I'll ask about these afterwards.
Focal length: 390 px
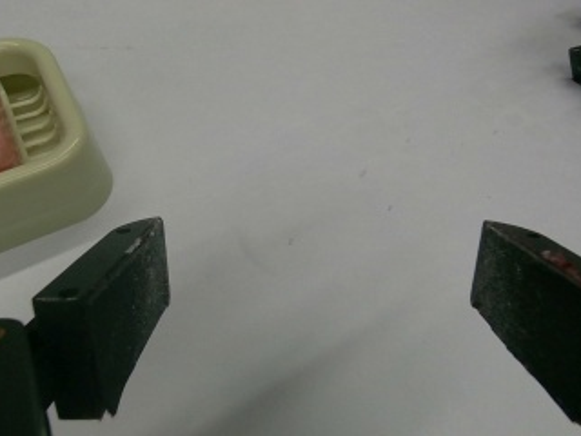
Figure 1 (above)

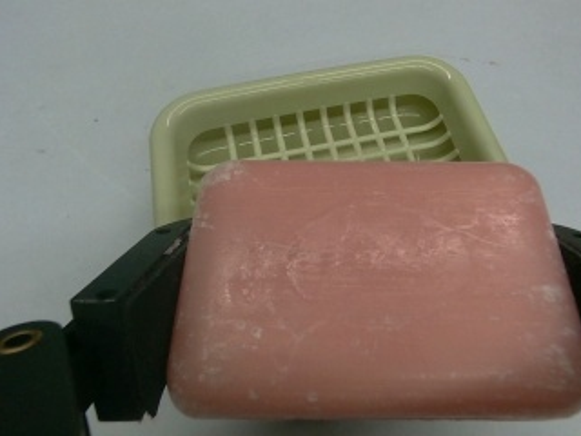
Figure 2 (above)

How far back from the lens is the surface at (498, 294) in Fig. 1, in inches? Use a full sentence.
In camera coordinates, the surface at (498, 294) in Fig. 1 has a depth of 3.4 inches.
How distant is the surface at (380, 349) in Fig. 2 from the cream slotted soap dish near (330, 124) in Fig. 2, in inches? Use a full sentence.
The distance separating the cream slotted soap dish near (330, 124) in Fig. 2 and the surface at (380, 349) in Fig. 2 is roughly 4.6 inches.
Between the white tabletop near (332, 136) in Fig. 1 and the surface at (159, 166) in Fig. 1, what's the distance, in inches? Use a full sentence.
Measured point to point, the white tabletop near (332, 136) in Fig. 1 and the surface at (159, 166) in Fig. 1 are 3.5 inches apart.
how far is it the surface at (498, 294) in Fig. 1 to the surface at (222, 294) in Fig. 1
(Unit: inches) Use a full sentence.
A straight line from the surface at (498, 294) in Fig. 1 to the surface at (222, 294) in Fig. 1 would be 3.9 inches long.
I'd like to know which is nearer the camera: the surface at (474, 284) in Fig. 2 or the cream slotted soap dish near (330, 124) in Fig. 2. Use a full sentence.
Of the surface at (474, 284) in Fig. 2 and the cream slotted soap dish near (330, 124) in Fig. 2, the one in front from the camera's view is the surface at (474, 284) in Fig. 2.
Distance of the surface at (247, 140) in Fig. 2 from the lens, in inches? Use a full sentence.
The camera is separated from the surface at (247, 140) in Fig. 2 by 6.3 inches.
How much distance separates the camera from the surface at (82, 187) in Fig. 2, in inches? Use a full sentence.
The surface at (82, 187) in Fig. 2 appears at a camera distance of 6.9 inches.
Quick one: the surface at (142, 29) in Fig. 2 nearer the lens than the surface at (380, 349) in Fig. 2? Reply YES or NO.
NO
